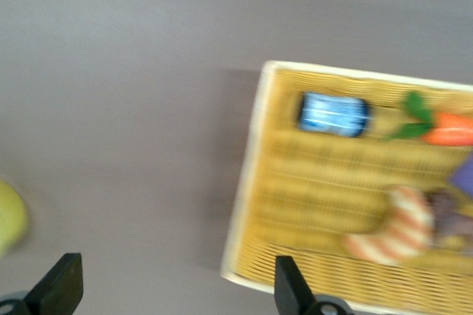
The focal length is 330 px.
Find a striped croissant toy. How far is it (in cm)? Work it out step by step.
Position in the image: (403, 237)
Opposite edges: (369, 260), (425, 200)
Apparent span = sqrt((425 - 369)^2 + (260 - 200)^2) = 82 px
Actual span: about 10.6 cm
Depth = focal length * actual span / apparent span = 330 * 10.6 / 82 = 42.7 cm
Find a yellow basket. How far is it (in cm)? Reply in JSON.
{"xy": [312, 189], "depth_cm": 44.8}
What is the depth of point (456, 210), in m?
0.42
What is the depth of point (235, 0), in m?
0.41
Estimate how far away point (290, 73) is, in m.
0.36
